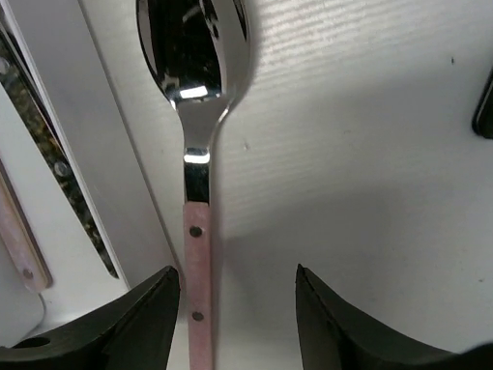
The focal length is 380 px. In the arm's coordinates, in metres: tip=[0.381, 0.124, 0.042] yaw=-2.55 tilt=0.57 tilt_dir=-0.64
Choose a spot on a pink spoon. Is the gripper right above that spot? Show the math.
Pink spoon: at (196, 258)
Spot straight below the gripper: (251, 249)
Offset right in the picture ≈ -0.025 m
Offset up in the picture ≈ -0.005 m
Picture right, in the arm's axes = (cos(yaw), sin(yaw)) = (cos(-2.55), sin(-2.55)) = (-0.830, -0.558)
Picture up, in the arm's axes = (-sin(yaw), cos(yaw)) = (0.558, -0.830)
Move = offset right × picture right + offset up × picture up = -0.025 × (-0.830, -0.558) + (-0.005) × (0.558, -0.830) = (0.018, 0.018) m
Target = tip + move = (0.381, 0.124) + (0.018, 0.018) = (0.399, 0.142) m
Length of the move = √(0.018² + 0.018²) = 0.025 m
Lined up (within 0.02 m)? 0.025 ≥ 0.02, so no
